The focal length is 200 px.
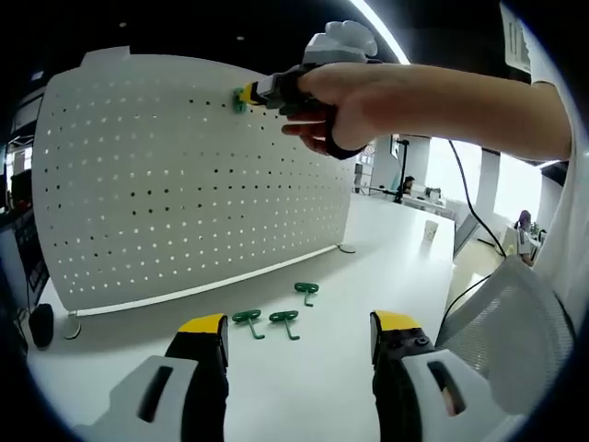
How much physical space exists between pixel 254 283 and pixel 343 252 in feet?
0.95

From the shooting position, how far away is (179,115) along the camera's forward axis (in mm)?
199

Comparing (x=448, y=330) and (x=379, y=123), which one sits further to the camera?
(x=448, y=330)

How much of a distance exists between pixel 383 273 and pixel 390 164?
5.09m

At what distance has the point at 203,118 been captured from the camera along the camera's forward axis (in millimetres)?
225

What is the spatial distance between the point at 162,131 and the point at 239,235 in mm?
217

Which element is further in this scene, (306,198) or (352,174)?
(352,174)

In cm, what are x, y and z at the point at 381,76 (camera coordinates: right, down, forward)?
(6.1, -10.8, 10.1)

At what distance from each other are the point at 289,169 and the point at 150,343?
37.9cm

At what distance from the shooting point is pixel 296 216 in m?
0.42

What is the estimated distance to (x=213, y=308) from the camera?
0.896 ft

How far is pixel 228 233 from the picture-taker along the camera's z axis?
31.9cm

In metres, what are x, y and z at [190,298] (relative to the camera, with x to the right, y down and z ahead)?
(-0.182, 0.125, 0.280)

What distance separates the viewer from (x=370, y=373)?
182 millimetres

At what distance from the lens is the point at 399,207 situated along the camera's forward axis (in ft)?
5.24

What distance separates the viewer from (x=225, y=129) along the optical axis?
0.25 meters

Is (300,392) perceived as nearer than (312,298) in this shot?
Yes

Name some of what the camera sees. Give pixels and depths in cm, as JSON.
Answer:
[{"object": "pegboard", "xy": [139, 184], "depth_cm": 19.1}, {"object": "green hook", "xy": [238, 98], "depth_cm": 24.8}, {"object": "white counter", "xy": [321, 387], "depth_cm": 16.6}]
